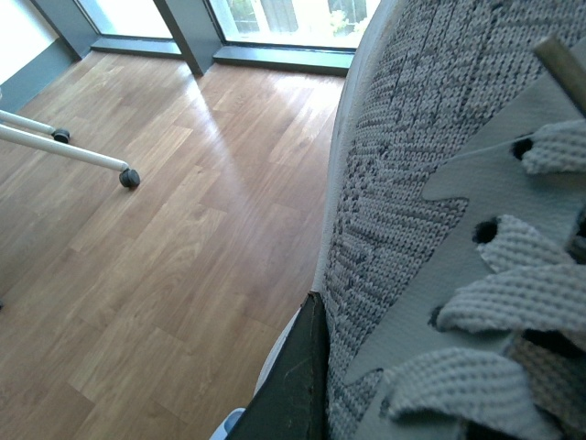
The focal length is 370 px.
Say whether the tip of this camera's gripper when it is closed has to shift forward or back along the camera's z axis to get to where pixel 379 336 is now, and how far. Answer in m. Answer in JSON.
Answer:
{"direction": "back", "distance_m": 0.036}

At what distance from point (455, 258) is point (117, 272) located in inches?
37.86

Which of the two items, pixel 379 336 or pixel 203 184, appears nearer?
pixel 379 336

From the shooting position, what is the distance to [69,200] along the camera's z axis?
1.130 m

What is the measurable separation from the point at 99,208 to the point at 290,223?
0.612 metres

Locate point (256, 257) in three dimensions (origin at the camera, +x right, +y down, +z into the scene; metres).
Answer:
(-0.079, 0.071, 0.803)

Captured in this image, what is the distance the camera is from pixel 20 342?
85.7 cm

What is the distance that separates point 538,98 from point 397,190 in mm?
27

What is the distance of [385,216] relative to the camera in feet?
0.235

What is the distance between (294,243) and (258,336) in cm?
21.0

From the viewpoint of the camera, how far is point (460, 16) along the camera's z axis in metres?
0.073

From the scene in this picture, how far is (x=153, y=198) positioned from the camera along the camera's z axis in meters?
1.020

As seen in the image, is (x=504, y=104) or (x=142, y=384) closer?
(x=504, y=104)

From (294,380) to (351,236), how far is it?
0.031m

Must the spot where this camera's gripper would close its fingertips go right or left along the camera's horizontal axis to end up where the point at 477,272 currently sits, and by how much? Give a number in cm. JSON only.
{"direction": "right", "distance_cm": 2.1}

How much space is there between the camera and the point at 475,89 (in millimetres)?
67

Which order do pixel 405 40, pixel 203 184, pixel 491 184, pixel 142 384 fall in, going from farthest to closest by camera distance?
pixel 203 184, pixel 142 384, pixel 405 40, pixel 491 184

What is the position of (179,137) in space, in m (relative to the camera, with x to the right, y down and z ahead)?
(-0.363, -0.279, 1.164)

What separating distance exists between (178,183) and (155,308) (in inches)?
14.70

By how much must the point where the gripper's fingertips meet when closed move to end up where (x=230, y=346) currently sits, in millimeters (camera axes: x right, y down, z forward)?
(-130, 214, 602)

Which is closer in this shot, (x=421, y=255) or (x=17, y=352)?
(x=421, y=255)

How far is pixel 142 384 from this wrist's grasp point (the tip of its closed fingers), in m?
0.741

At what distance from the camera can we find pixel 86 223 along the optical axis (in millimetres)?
1043

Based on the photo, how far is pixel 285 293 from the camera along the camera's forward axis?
0.731m

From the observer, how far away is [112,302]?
2.783 ft

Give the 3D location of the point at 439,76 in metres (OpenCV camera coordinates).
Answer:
(0.029, -0.029, 0.072)

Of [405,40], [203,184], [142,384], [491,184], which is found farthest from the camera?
[203,184]
